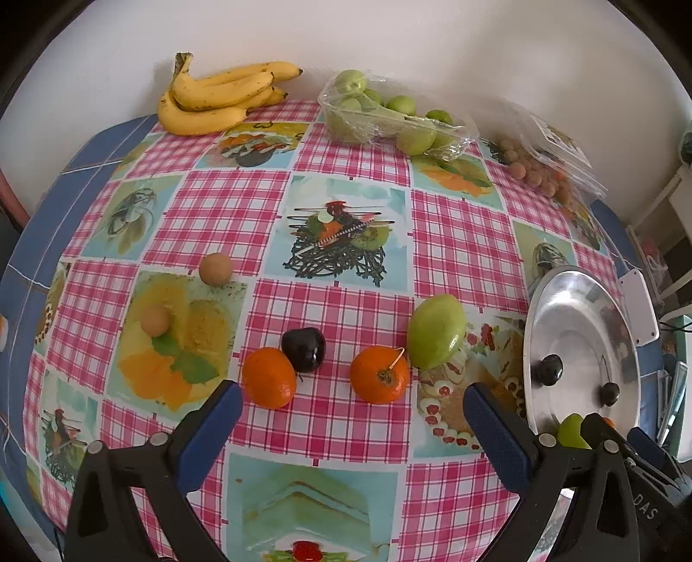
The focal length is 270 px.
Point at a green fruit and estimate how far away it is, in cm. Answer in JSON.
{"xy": [436, 334], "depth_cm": 16.0}
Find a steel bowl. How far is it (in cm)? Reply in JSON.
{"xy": [575, 320], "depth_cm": 21.7}
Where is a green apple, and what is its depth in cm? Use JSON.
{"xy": [349, 81], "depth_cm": 24.6}
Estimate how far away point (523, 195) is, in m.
0.285
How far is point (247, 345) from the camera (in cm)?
17.6
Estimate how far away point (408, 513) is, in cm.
13.8
